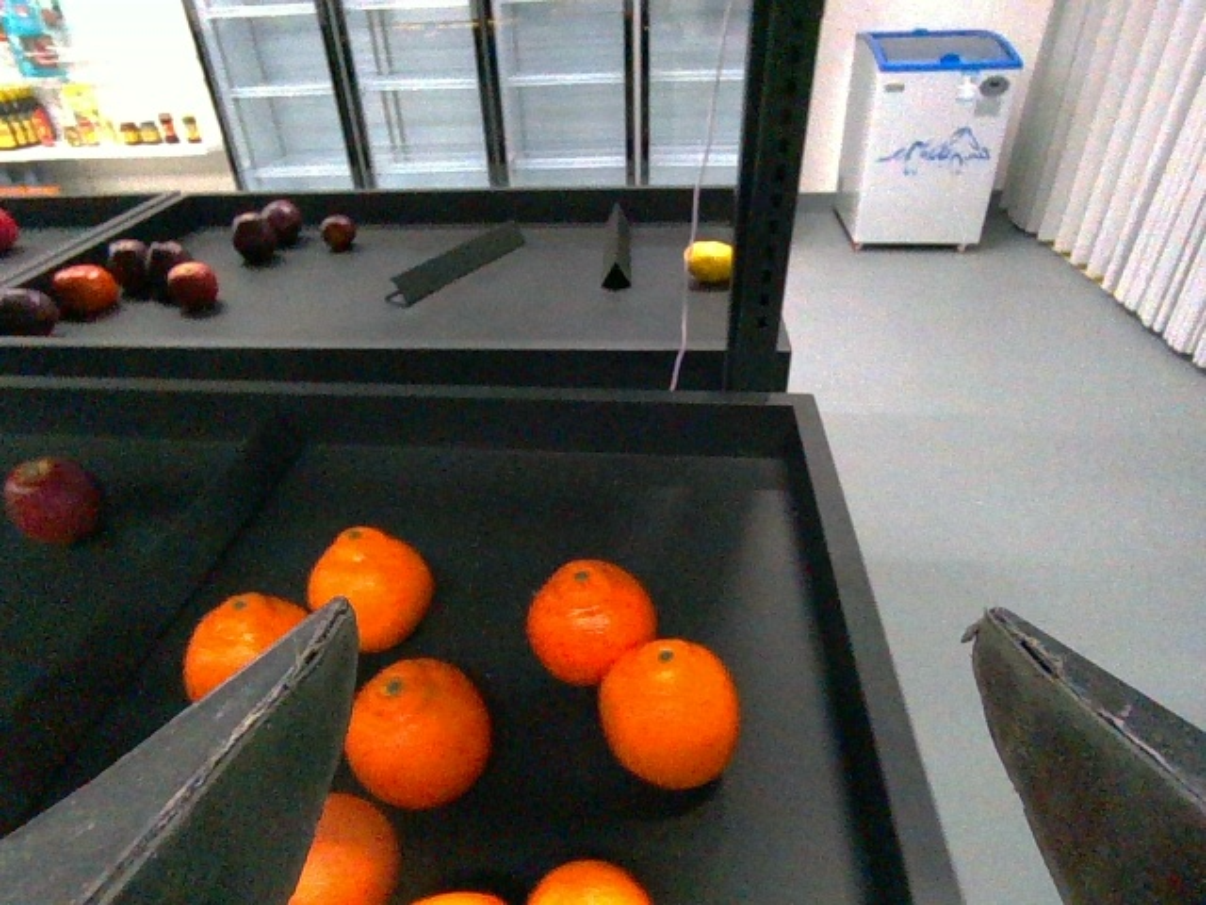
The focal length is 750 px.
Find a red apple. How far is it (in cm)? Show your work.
Position in the image: (51, 498)
Edges: (52, 457), (52, 542)
Size in the image = 542 − 457 = 85 px
True size ≈ 8.7 cm
Distance from the camera = focal length × true size / size in the image = 750 × 8.7 / 85 = 76.8 cm
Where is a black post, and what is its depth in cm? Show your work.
Position in the image: (773, 197)
Edges: (736, 191), (796, 197)
Size in the image = √((796 − 736)² + (197 − 191)²) = 60 px
True size ≈ 5.7 cm
Distance from the camera = focal length × true size / size in the image = 750 × 5.7 / 60 = 71.2 cm
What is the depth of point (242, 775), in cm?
7.2
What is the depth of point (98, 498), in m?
0.770
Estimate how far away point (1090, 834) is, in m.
0.079
